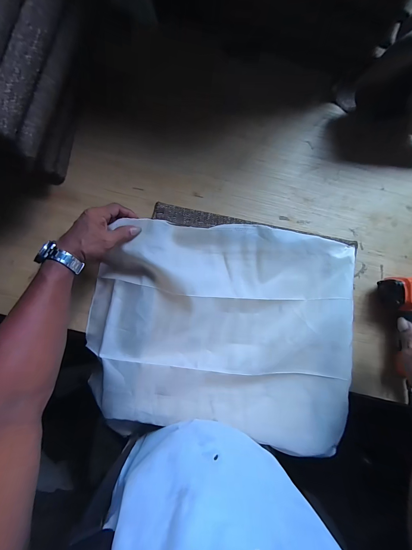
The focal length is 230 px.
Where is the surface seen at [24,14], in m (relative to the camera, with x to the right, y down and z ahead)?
(-0.234, -0.336, 0.301)

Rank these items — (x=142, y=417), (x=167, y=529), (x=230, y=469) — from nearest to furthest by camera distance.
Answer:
1. (x=167, y=529)
2. (x=230, y=469)
3. (x=142, y=417)

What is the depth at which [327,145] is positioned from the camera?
509 mm

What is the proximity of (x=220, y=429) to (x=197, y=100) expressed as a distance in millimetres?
653

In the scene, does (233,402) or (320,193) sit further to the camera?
(320,193)

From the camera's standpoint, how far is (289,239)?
0.447 metres

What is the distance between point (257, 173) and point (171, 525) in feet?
1.854

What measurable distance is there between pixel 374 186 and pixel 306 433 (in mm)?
522

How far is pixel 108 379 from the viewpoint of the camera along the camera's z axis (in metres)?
0.427

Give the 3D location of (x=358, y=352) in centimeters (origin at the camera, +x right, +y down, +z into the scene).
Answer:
(33.4, 16.9, 51.2)

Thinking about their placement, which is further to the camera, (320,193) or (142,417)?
(320,193)

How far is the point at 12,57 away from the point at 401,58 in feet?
1.956

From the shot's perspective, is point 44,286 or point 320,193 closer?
point 44,286

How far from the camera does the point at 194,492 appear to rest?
242 millimetres

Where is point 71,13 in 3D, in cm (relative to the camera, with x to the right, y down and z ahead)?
(-21.3, -41.3, 36.8)

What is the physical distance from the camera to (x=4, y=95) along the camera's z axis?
1.001ft

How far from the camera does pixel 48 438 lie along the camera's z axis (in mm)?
1074

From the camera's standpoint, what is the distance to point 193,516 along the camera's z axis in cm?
21.6

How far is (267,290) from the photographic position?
44.5 centimetres

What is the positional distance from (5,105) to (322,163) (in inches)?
21.85

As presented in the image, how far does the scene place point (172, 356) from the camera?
0.431 metres

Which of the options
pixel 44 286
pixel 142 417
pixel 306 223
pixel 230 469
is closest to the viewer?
pixel 230 469

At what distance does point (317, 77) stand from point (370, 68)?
102 millimetres
